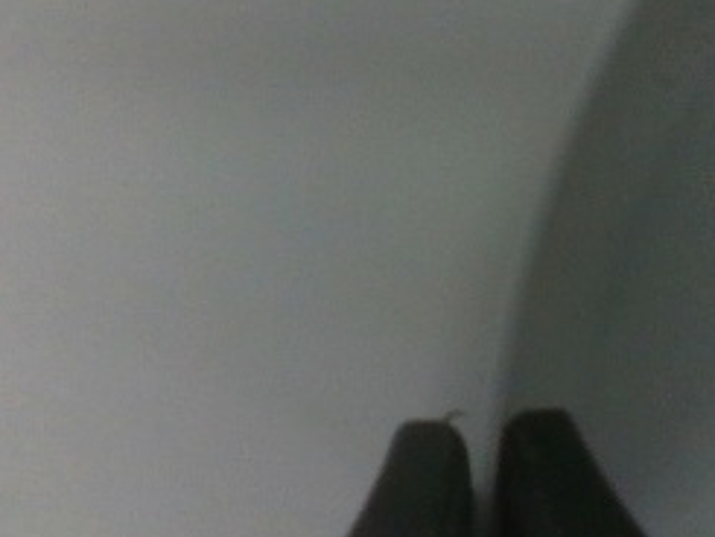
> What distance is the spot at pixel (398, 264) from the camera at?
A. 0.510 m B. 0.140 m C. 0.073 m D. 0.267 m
B
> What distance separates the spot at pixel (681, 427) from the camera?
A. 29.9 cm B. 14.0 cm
B
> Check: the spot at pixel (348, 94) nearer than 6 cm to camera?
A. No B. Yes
A
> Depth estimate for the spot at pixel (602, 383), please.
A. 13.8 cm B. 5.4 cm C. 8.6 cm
A
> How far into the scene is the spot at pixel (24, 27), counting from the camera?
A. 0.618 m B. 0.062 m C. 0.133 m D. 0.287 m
C
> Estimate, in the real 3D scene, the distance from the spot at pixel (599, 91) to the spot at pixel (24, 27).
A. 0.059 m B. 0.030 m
A
